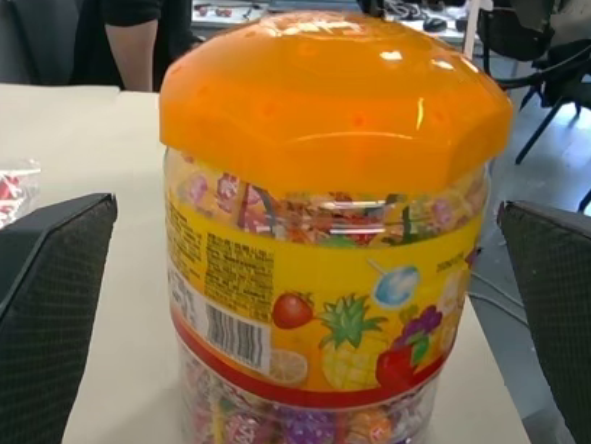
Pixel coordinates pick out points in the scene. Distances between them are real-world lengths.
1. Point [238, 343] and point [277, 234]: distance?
2.1 inches.
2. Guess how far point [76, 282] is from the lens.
3.2 inches.
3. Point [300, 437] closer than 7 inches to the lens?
No.
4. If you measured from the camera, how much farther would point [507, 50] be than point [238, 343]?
8.6 inches.
